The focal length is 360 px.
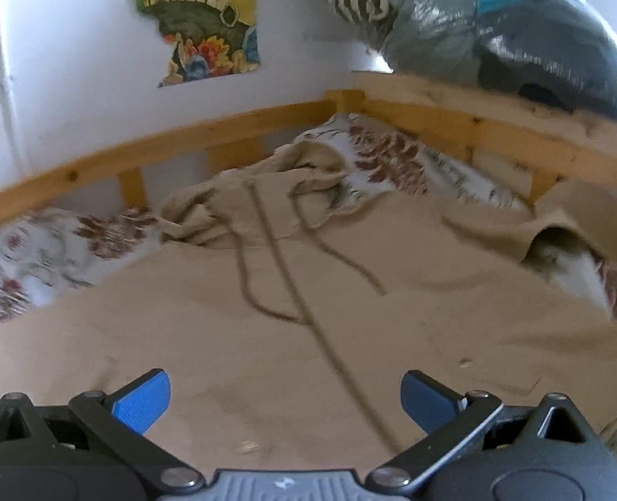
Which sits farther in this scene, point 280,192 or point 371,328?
point 280,192

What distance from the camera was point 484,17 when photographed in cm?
43.5

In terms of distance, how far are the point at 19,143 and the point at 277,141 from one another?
56.9 centimetres

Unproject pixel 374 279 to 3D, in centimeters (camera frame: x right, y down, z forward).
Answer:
(8.9, 3.9, 48.6)

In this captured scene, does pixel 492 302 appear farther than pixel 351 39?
No

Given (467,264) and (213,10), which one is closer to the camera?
(467,264)

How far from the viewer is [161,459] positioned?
59 millimetres

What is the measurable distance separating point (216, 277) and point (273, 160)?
28.0 centimetres

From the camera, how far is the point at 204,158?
72.3 cm

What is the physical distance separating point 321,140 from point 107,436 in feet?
2.314

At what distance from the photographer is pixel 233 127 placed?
29.13 inches

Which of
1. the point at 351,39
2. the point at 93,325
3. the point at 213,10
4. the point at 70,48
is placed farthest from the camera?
the point at 351,39

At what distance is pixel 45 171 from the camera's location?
1.891 ft

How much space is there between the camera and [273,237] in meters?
0.583

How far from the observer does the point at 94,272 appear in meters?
0.550

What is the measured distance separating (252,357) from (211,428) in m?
0.103

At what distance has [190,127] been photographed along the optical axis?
0.699 metres

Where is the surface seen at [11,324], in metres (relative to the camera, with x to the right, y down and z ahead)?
(-0.431, 0.097, 0.388)

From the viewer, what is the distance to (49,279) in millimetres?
497

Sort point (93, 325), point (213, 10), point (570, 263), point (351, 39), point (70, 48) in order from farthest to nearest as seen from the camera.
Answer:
point (351, 39), point (213, 10), point (70, 48), point (93, 325), point (570, 263)

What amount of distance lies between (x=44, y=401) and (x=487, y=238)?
626 millimetres

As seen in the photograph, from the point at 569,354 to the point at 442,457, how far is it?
34.5 cm

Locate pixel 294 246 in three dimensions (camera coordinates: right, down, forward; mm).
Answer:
(-21, -6, 570)
